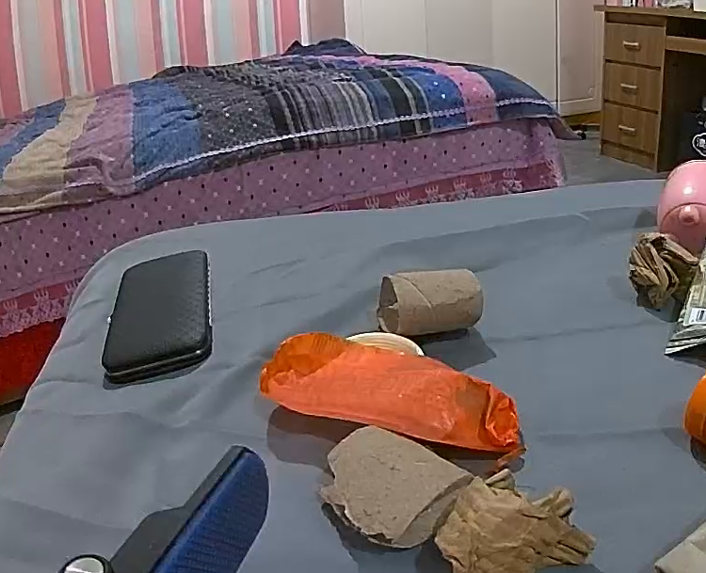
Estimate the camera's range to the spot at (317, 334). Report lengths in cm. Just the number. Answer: 34.2
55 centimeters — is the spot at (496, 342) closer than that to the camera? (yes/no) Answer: yes
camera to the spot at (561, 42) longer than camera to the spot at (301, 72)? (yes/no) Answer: yes
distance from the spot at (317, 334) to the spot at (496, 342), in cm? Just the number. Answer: 11.3
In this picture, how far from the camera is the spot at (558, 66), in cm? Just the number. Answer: 291.1
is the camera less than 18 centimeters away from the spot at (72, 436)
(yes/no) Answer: no
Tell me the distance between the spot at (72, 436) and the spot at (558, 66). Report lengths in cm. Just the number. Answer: 316.8
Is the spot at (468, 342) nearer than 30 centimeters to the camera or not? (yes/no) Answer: no
